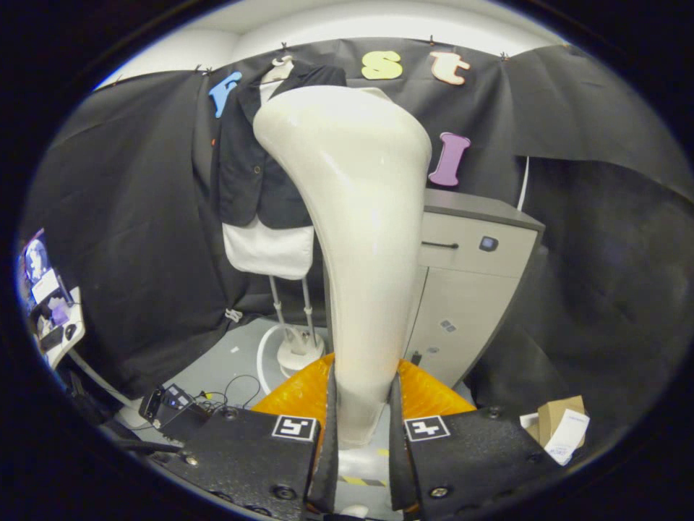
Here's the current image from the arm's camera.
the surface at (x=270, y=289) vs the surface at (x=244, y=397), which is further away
The surface at (x=270, y=289)
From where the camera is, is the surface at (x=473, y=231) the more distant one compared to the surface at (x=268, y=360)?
No
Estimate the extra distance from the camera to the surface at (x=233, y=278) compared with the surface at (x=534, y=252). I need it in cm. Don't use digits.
One hundred sixteen centimetres
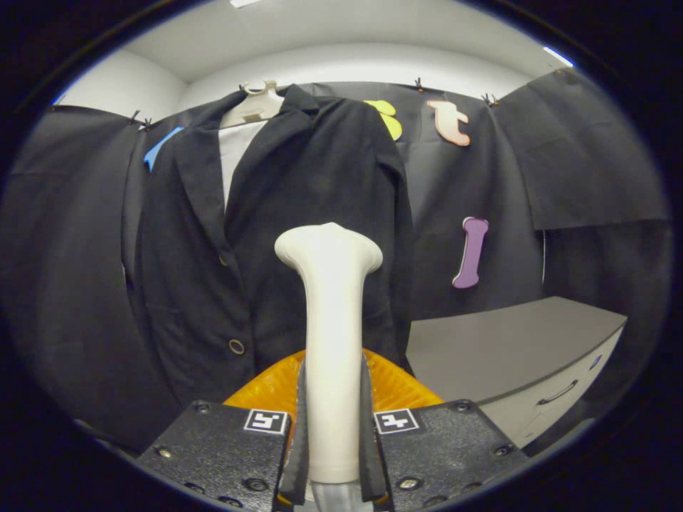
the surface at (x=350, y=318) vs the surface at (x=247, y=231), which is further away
The surface at (x=247, y=231)
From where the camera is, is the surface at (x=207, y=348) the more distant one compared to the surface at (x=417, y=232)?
No
